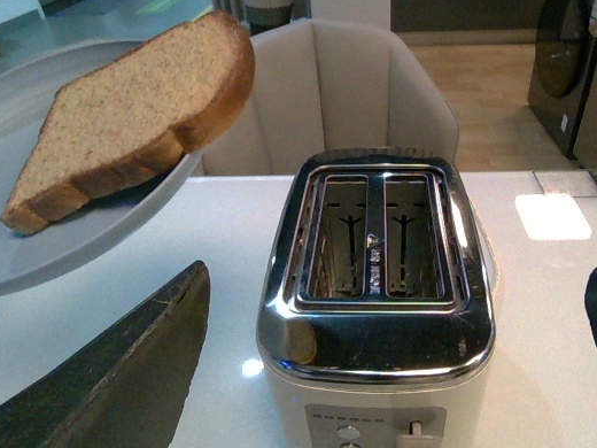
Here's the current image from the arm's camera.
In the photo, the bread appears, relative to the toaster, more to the left.
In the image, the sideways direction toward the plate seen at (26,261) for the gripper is left.
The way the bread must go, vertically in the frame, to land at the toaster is down.
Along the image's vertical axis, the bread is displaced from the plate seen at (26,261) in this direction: up.
